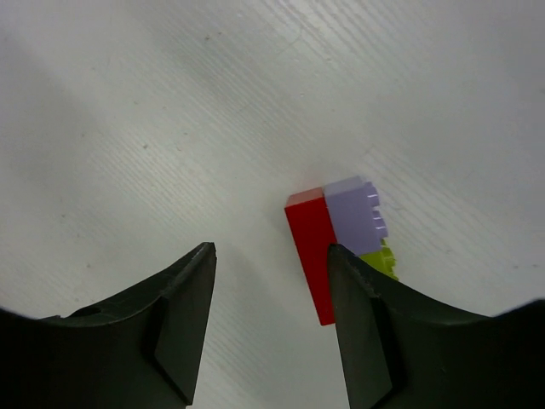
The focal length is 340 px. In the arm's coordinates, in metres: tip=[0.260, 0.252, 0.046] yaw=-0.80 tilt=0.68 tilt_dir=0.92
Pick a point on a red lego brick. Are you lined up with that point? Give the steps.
Red lego brick: at (307, 213)
Spot straight below the gripper: (279, 225)
Gap right in the image: about 0.017 m
Gap up in the image: about 0.014 m
Image right, in the arm's axes = (cos(yaw), sin(yaw)) = (cos(-0.80), sin(-0.80)) = (0.697, -0.717)
Image up, in the arm's axes = (-sin(yaw), cos(yaw)) = (0.717, 0.697)
Move = gap right * image right + gap up * image up = 0.017 * (0.697, -0.717) + 0.014 * (0.717, 0.697) = (0.022, -0.002) m
New position = tip + move = (0.260, 0.252) + (0.022, -0.002) = (0.282, 0.250) m
Length of the move = sqrt(0.022^2 + (-0.002)^2) = 0.022 m
Lined up (within 0.02 m)? 0.022 >= 0.02, so no
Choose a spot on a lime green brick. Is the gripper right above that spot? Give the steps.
Lime green brick: at (381, 260)
Spot straight below the gripper: (279, 225)
Gap right in the image: about 0.050 m
Gap up in the image: about -0.007 m
Image right, in the arm's axes = (cos(yaw), sin(yaw)) = (cos(-0.80), sin(-0.80)) = (0.697, -0.717)
Image up, in the arm's axes = (-sin(yaw), cos(yaw)) = (0.717, 0.697)
Move = gap right * image right + gap up * image up = 0.050 * (0.697, -0.717) + (-0.007) * (0.717, 0.697) = (0.030, -0.041) m
New position = tip + move = (0.260, 0.252) + (0.030, -0.041) = (0.290, 0.211) m
Length of the move = sqrt(0.030^2 + (-0.041)^2) = 0.051 m
Lined up (within 0.02 m)? 0.051 >= 0.02, so no
